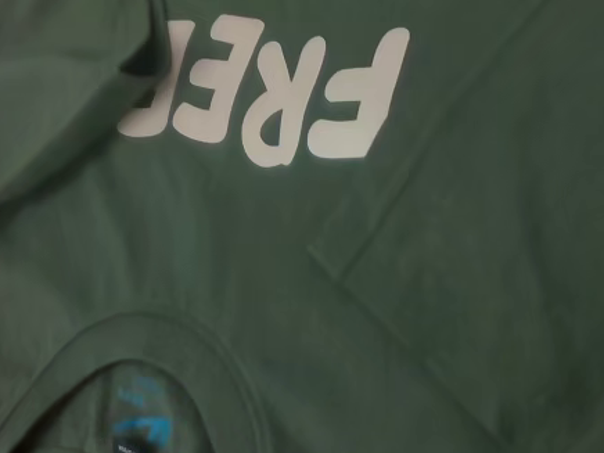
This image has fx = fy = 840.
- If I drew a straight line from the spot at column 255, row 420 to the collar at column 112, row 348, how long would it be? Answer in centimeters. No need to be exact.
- 9 cm.
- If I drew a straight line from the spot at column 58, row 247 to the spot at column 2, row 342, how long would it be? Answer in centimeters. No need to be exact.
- 6 cm.
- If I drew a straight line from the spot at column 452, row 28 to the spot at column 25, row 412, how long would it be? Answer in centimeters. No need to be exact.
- 25 cm.
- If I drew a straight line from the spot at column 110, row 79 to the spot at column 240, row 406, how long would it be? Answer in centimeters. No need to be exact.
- 18 cm.
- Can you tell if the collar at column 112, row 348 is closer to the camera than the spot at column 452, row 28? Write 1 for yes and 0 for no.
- 0
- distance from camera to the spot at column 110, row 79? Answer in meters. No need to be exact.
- 0.40 m.
